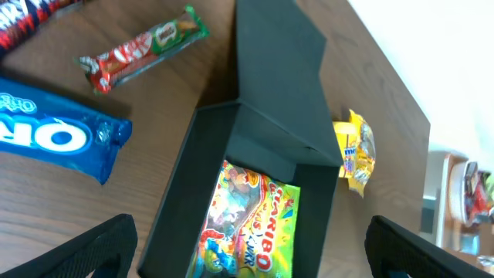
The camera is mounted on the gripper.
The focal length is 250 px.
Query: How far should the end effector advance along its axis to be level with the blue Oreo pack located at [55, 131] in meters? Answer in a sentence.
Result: The fingertips would draw level with the blue Oreo pack located at [55, 131] after a forward move of 0.089 meters.
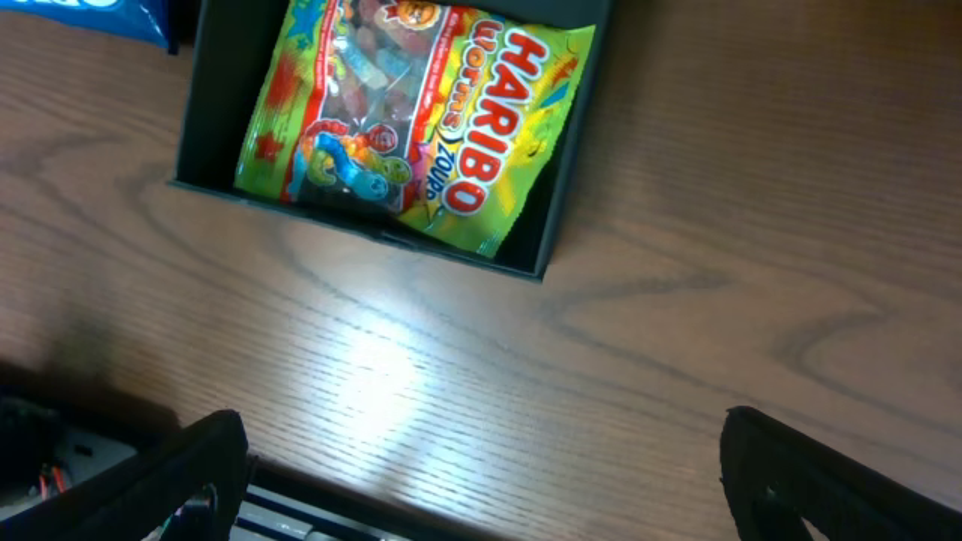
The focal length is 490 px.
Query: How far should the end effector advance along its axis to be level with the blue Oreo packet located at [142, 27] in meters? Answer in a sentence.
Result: The fingertips would draw level with the blue Oreo packet located at [142, 27] after a forward move of 0.265 meters.
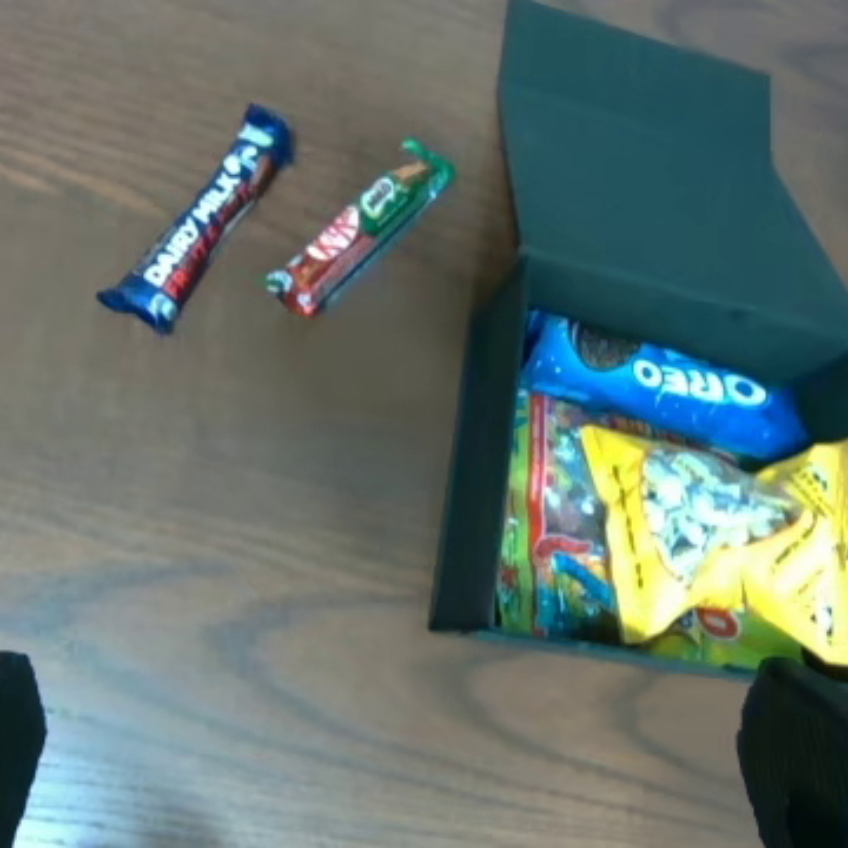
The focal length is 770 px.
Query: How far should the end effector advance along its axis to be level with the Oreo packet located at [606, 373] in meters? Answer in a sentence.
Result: The fingertips would draw level with the Oreo packet located at [606, 373] after a forward move of 0.302 meters.
